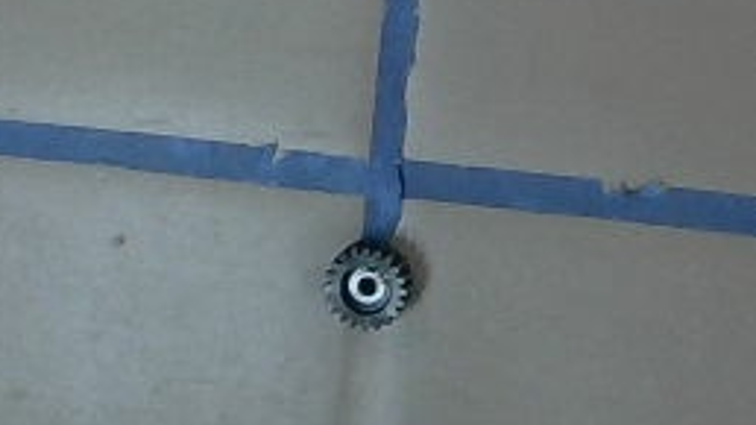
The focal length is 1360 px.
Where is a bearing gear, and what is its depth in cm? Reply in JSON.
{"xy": [370, 279], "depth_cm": 34.8}
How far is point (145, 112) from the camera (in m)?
0.363
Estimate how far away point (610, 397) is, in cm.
34.4
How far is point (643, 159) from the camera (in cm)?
34.1
